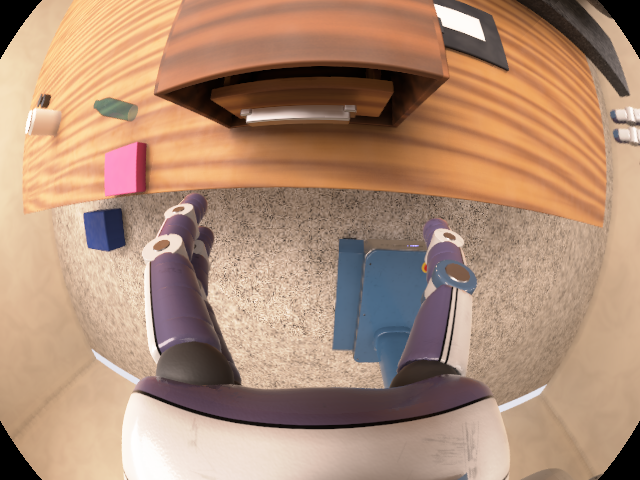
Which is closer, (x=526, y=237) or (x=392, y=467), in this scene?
(x=392, y=467)

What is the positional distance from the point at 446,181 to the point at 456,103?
12.7cm

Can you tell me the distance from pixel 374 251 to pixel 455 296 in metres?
0.745

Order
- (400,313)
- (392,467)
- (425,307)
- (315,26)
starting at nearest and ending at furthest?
(392,467) → (425,307) → (315,26) → (400,313)

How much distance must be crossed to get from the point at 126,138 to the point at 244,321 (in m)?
1.167

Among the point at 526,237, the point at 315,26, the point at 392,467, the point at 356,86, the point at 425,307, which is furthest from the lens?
the point at 526,237

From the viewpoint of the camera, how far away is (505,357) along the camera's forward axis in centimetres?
119.3

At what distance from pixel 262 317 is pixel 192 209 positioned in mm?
1232

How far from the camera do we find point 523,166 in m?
0.252

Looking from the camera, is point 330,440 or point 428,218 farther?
point 428,218

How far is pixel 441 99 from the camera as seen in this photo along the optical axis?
0.246 meters

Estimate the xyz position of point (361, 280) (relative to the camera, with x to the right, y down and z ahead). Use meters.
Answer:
(0.166, 0.162, 0.866)

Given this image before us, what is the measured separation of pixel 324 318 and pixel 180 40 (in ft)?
4.055

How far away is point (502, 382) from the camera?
1269 millimetres

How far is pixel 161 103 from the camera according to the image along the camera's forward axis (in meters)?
0.270

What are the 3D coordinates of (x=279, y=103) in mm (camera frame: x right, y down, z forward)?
(-44, -148, 206)

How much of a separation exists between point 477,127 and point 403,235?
81.9 centimetres

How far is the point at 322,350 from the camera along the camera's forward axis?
123.2 cm

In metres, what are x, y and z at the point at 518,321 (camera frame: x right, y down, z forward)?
(1.494, 0.613, 1.110)

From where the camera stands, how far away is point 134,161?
0.272m

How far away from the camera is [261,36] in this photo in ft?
0.362

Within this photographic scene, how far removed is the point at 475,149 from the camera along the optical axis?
0.847ft

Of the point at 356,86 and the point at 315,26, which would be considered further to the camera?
the point at 356,86
